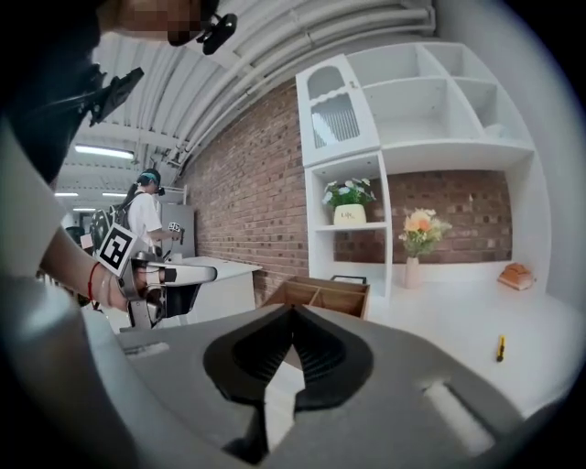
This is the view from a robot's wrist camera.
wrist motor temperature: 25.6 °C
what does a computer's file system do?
It organizes how files are stored on a drive and found again later.
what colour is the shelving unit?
The shelving unit is white.
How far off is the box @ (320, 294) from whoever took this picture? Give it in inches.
Roughly 10.7 inches.
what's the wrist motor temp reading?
The wrist motor is at 25.6 °C.
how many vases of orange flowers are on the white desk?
just one
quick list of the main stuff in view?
shelving unit, flowers, potted plant, wooden organizer, brick wall, gripper, people
